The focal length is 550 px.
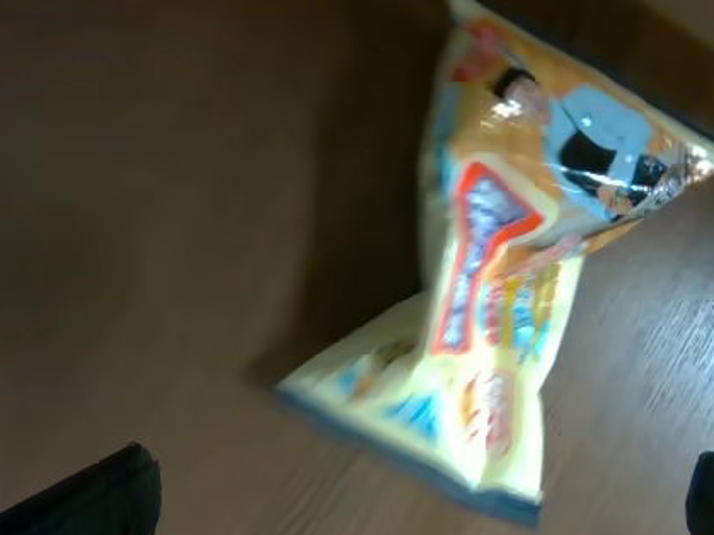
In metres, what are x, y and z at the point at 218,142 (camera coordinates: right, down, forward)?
(-0.066, -0.061, 0.282)

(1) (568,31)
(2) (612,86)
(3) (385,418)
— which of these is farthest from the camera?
(1) (568,31)

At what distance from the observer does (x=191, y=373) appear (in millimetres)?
286

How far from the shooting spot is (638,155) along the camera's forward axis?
213mm

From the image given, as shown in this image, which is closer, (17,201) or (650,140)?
(650,140)

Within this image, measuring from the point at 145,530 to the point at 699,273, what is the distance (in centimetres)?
29.1

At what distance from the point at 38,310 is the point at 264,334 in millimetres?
109

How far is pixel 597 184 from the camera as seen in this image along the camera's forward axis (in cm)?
21.6

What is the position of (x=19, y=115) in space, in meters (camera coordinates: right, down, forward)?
(-0.159, -0.072, 0.283)

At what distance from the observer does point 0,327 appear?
0.287 m

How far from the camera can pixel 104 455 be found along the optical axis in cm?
28.8

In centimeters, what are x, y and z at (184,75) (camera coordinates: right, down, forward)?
(-8.2, -9.3, 28.1)

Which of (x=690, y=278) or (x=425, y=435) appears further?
(x=690, y=278)

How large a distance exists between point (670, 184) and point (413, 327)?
12.6 cm

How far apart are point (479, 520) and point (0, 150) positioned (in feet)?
0.991

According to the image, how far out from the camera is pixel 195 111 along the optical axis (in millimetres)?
281

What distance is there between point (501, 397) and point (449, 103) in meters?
0.136

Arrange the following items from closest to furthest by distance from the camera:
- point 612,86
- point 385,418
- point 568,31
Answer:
point 612,86 → point 385,418 → point 568,31

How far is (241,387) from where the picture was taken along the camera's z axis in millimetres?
286

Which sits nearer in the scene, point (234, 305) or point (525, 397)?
point (525, 397)

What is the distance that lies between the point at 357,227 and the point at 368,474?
0.128 meters

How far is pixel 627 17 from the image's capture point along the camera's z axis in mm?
275

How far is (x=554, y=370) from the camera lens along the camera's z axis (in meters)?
0.283
